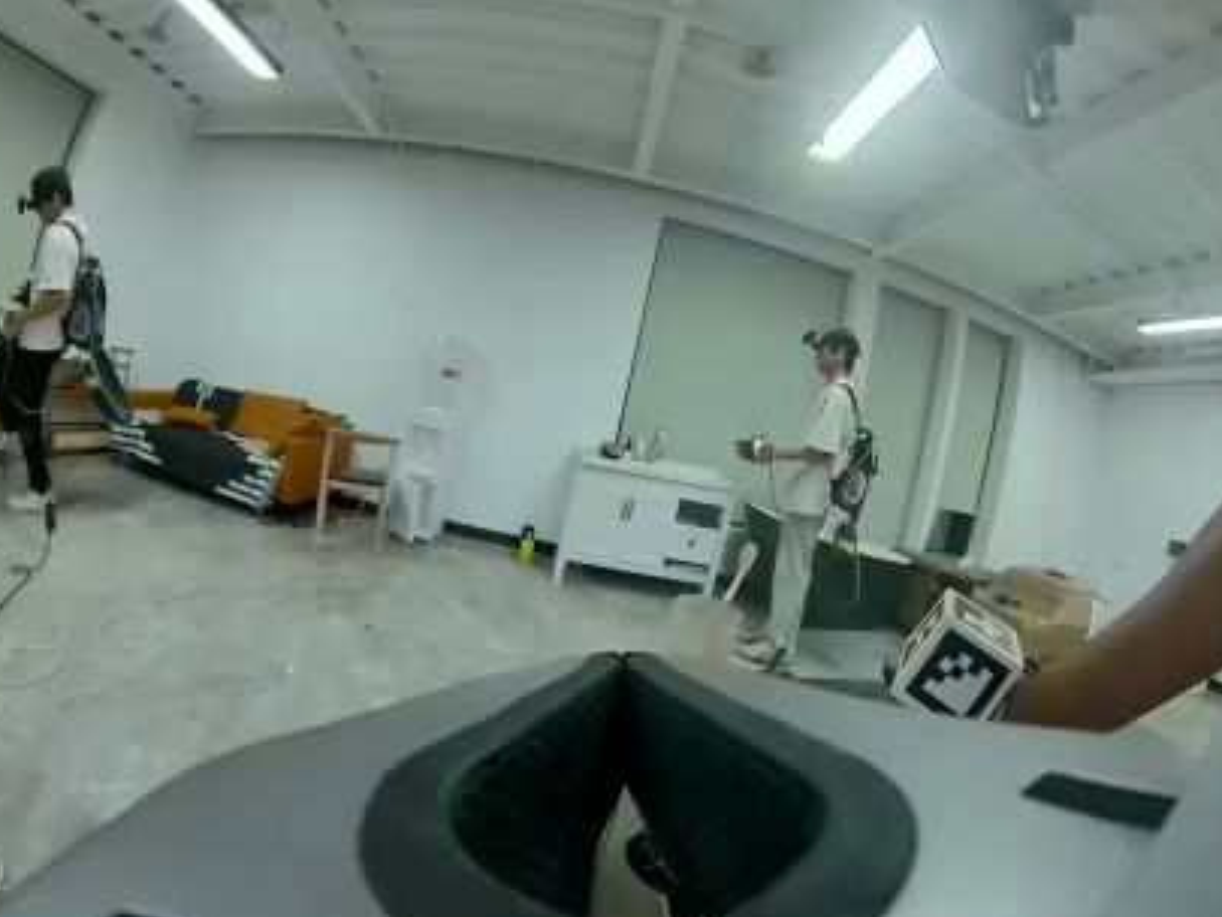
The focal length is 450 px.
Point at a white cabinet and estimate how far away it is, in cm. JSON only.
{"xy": [650, 517], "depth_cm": 271.6}
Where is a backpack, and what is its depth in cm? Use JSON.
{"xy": [861, 456], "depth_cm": 203.6}
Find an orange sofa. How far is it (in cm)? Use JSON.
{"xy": [242, 441], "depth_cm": 239.8}
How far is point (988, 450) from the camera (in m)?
3.614
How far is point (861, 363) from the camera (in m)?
3.374
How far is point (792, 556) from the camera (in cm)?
212.5
